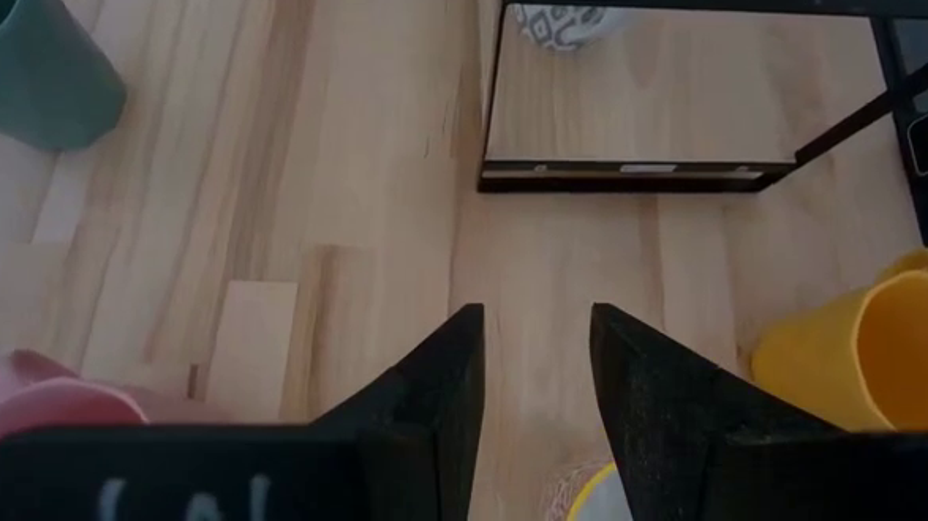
How far must the jaws travel forward to reach the level of the green mug at 57,89? Approx. 19.9 centimeters.
To center the gripper on the green mug at 57,89, go left or right? Confirmed: left.
How far do you have to raise or lower the gripper, in its own frame, to point straight at the green mug at 57,89? Should be 3.9 centimeters up.
